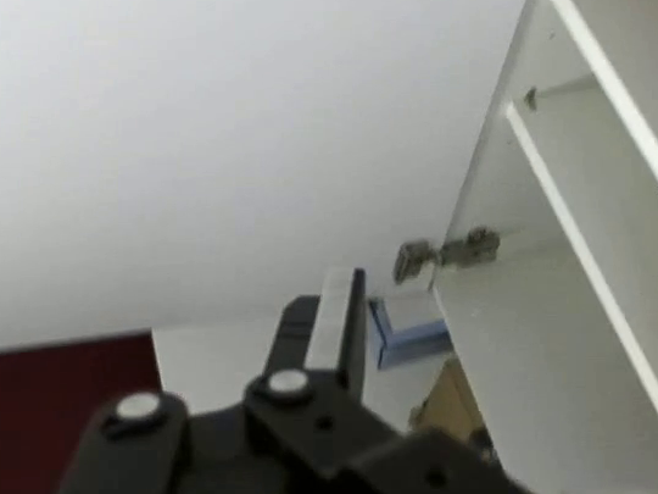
Which sits in front relative to the camera, the surface at (68, 387) or the surface at (160, 10)?
The surface at (160, 10)

What's the camera's distance to the surface at (305, 20) in centimeters?
Roughly 61 cm

Say how far the surface at (99, 51) is from the surface at (68, 387). (in centimeters)
Roughly 100 cm

Is it more than 100 cm from the camera to the surface at (257, 46)? Write 1 for yes and 0 for no.
0

I need the actual distance from the surface at (305, 20) to the surface at (336, 78), not the on-screen one. (in centimeters)
Roughly 7 cm

How far away does the surface at (336, 78) sit from the point where this was shot in centimeters?
Roughly 67 cm

